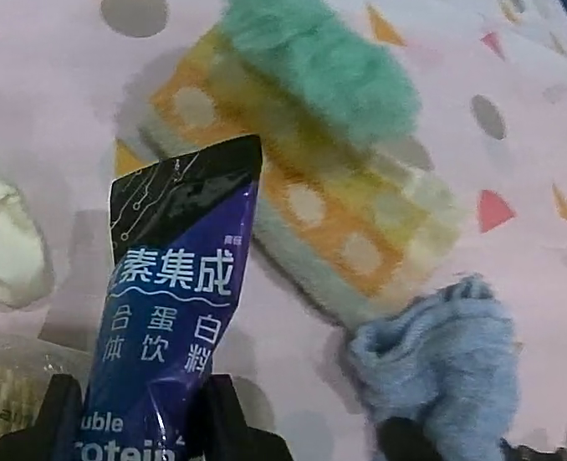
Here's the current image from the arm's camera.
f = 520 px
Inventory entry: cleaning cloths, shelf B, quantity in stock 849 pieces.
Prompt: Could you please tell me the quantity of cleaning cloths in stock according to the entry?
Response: The entry lists 849 pieces in stock.

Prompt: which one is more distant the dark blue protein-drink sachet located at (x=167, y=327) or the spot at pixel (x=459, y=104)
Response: the spot at pixel (x=459, y=104)

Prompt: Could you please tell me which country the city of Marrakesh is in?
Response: Marrakesh is in Morocco.

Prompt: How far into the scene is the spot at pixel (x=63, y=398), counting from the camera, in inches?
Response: 3.7 in

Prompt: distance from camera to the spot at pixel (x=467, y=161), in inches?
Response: 11.3 in

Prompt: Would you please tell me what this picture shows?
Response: It shows a gripper at a shiny blue packet, with a green fluffy item, a yellow and orange dotted cloth and a crumpled light blue cloth on a pale surface printed with colourful shapes.

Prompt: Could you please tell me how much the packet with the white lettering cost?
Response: I can't tell its price from the photo.

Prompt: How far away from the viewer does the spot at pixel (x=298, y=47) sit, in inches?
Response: 5.7 in

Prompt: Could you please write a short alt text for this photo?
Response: A dark blue packet with white lettering held above a patterned surface with colourful cloths on it.

